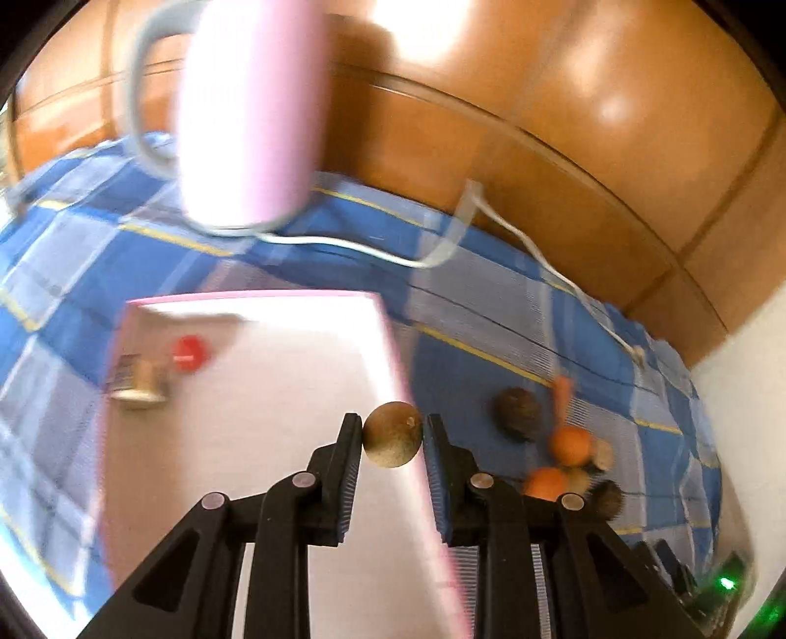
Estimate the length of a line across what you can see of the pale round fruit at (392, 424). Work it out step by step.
True span ~ 2.7 cm
Edges: (392, 401), (392, 467)
Span in the image = 467 - 401 = 66 px
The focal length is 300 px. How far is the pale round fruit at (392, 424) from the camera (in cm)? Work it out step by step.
Distance from the camera = focal length * true span / span in the image = 300 * 2.7 / 66 = 12.3 cm
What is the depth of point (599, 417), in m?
0.28
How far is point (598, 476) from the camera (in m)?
0.23
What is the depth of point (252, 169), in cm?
20.2
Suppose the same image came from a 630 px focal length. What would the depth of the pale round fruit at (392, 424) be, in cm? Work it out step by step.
Distance from the camera = focal length * true span / span in the image = 630 * 2.7 / 66 = 25.8 cm
